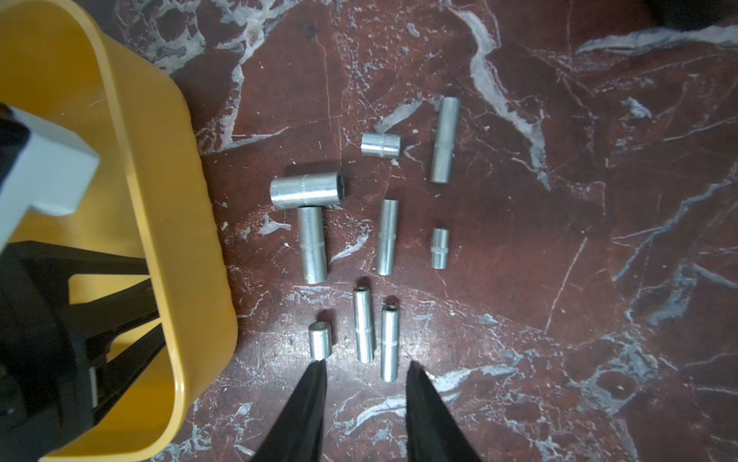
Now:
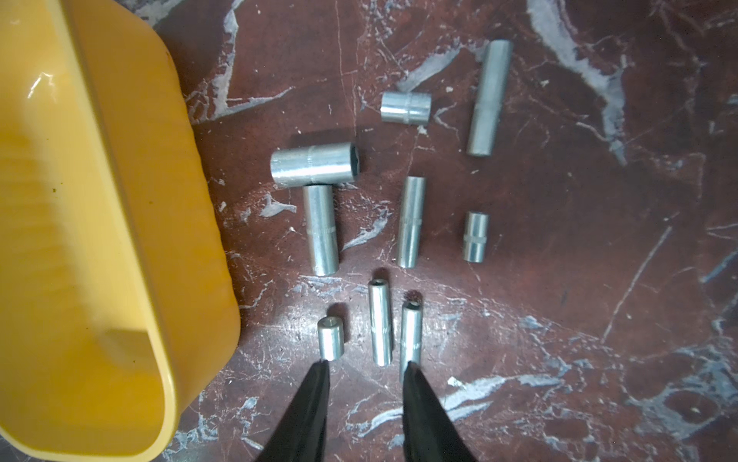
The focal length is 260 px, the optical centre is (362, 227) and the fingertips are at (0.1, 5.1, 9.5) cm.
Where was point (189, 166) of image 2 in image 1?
[198, 191]
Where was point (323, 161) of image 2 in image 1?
[315, 187]
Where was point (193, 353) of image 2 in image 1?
[198, 358]
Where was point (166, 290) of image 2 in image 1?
[181, 296]
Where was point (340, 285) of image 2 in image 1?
[328, 293]
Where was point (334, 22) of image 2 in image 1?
[323, 77]
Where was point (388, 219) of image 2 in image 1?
[369, 234]
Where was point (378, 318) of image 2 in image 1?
[362, 320]
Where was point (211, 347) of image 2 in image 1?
[212, 353]
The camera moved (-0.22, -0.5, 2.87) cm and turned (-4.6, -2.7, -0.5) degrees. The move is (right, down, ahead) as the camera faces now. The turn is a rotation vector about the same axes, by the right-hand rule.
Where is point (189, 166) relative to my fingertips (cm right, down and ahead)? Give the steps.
Match in image 1: (198, 191)
Lens distortion: small
With the camera's turn undone = (198, 191) rotated by (4.6, 2.7, 0.5) degrees = (213, 169)
Disparity in x = 213 - 189 = 24 px
Pixels from centre = 213 - 362 = -149 px
Depth = (focal length · move right - pixels from centre · move ahead) / disparity = (260 · (-0.22) - (-149) · 2.87) / 24 = (-57.2 - (-427.63)) / 24 = 370.43 / 24 = 15.4 cm
Right of the camera ≈ -10.2 cm
Down from the camera ≈ -3.4 cm
Offset = (right, down, depth) - fingertips = (-10.2, -3.4, 15.4) - (0.1, 5.1, 9.5) = (-10.3, -8.5, 5.9) cm
Between the fingers? no
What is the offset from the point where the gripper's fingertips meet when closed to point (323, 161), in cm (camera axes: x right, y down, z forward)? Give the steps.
Match in image 1: (315, 187)
Lens distortion: small
With the camera's turn undone = (315, 187) rotated by (4.6, 2.7, 0.5) degrees = (327, 165)
Disparity in x = 327 - 323 = 4 px, too small to triangulate
Depth ≈ 13.6 cm
Right of the camera ≈ -2.0 cm
Down from the camera ≈ -3.2 cm
Offset = (right, down, depth) - fingertips = (-2.0, -3.2, 13.6) - (0.1, 5.1, 9.5) = (-2.1, -8.3, 4.1) cm
Between the fingers? no
